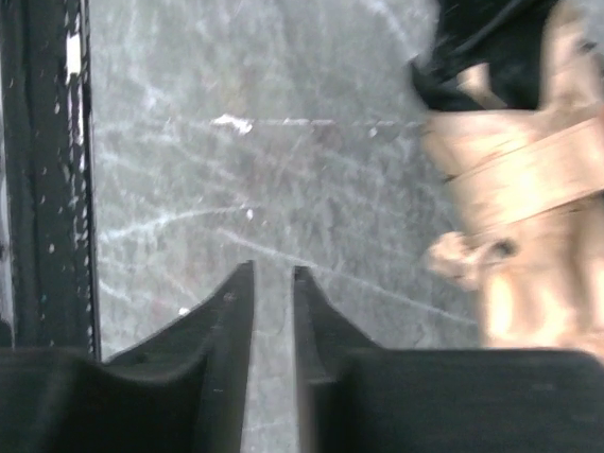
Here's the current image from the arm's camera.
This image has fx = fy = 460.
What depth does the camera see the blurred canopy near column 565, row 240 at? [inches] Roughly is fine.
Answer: 8 in
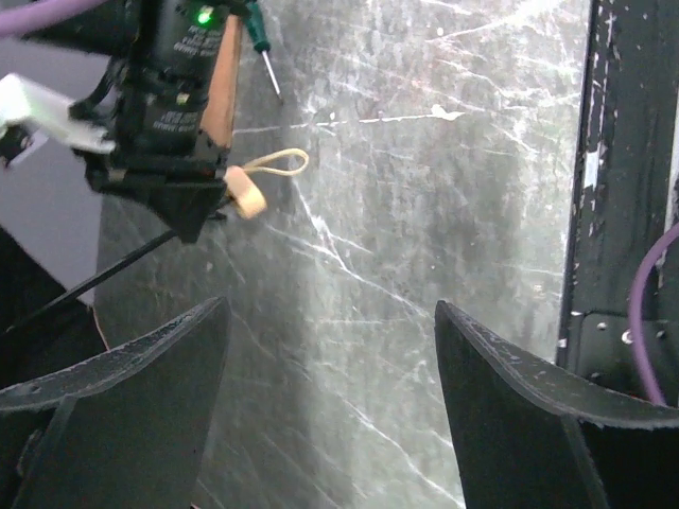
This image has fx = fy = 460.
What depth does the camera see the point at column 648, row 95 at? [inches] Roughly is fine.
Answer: 14 in
